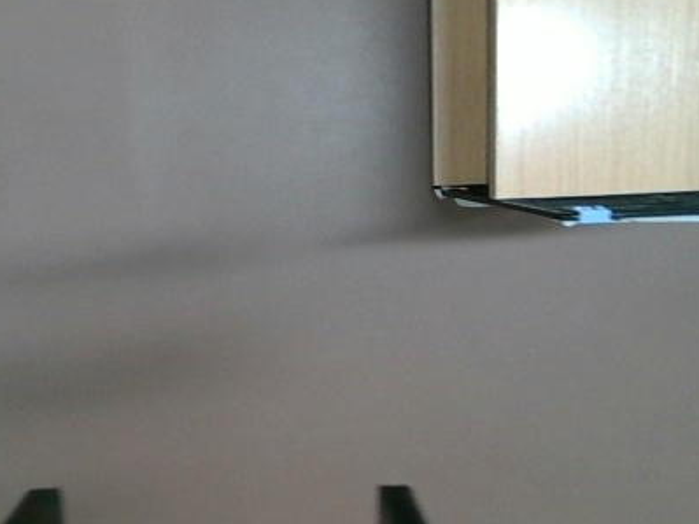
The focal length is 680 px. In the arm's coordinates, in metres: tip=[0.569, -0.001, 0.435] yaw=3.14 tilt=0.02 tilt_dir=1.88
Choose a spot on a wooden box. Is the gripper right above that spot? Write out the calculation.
Wooden box: pixel (603, 14)
Spot straight below the gripper: (256, 245)
Gap right in the picture ≈ 0.222 m
Gap up in the picture ≈ 0.160 m
Picture right, in the arm's axes = (cos(yaw), sin(yaw)) = (cos(3.14), sin(3.14)) = (-1.000, 0.002)
Picture up, in the arm's axes = (-sin(yaw), cos(yaw)) = (-0.002, -1.000)
Move = gap right × picture right + gap up × picture up = 0.222 × (-1.000, 0.002) + 0.160 × (-0.002, -1.000) = (-0.222, -0.160) m
Target = tip + move = (0.569, -0.001) + (-0.222, -0.160) = (0.347, -0.161) m
Distance to move = √((-0.222)² + (-0.160)²) = 0.274 m
Lined up (within 0.02 m)? 0.274 ≥ 0.02, so no
